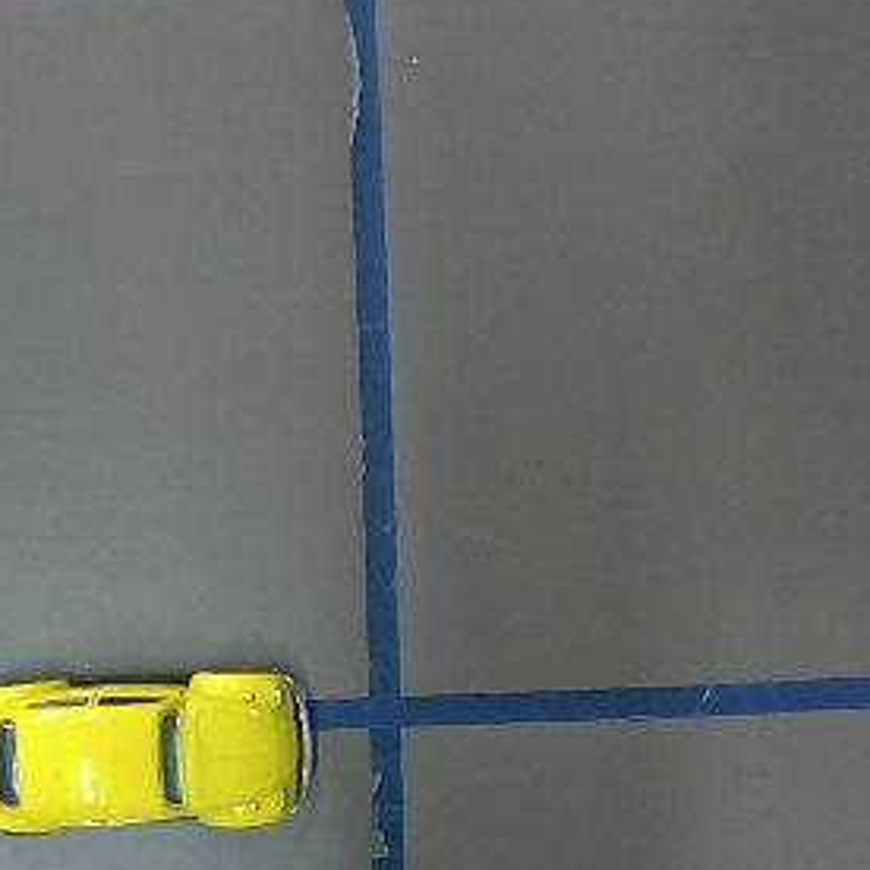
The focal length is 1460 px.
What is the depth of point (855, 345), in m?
0.456
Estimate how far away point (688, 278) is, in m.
0.456
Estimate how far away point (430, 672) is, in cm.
46.5
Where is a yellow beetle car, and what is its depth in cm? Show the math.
Pixel: (48, 754)
Endpoints: (127, 684), (131, 820)
Apparent size = sqrt((131 - 127)^2 + (820 - 684)^2) = 136 px
True size ≈ 4.2 cm
Distance = focal length * true size / apparent size = 1460 * 4.2 / 136 = 45.1 cm
